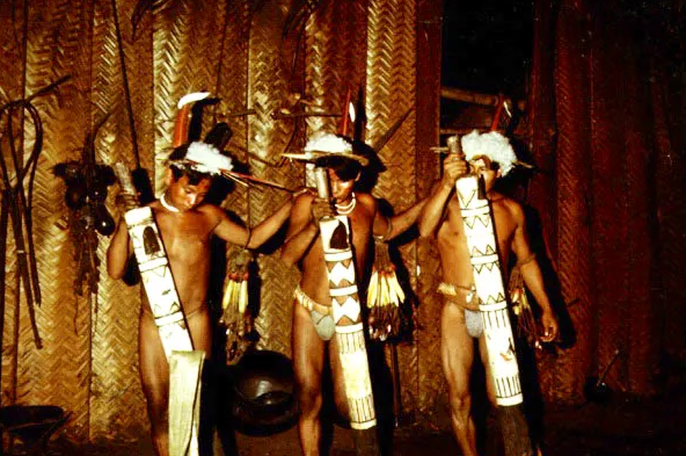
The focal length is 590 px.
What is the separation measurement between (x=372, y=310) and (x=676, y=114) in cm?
420

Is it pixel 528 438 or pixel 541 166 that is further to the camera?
pixel 541 166

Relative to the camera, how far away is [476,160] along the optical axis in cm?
439

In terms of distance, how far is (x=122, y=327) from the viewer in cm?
534

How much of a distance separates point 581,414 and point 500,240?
2.43 m

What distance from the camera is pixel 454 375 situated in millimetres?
4400

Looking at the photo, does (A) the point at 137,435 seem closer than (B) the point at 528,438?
No

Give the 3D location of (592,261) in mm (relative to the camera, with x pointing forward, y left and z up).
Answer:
(5971, -2611, -349)

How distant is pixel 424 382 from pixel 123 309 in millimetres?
2868

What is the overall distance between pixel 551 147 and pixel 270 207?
2.92m

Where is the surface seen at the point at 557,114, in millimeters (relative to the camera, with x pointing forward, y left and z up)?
(5997, -2225, 1173)

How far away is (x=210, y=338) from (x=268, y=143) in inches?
76.7

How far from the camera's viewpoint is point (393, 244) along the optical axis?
5646 millimetres

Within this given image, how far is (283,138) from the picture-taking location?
551cm

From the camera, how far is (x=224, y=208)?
5.45 metres

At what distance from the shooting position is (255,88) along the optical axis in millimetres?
5523

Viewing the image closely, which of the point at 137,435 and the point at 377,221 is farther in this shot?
the point at 137,435

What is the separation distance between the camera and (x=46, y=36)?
17.4ft

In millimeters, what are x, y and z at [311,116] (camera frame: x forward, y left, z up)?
(5500, 285, 1020)

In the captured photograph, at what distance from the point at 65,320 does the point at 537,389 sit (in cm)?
457

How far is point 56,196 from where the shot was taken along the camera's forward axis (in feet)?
17.4
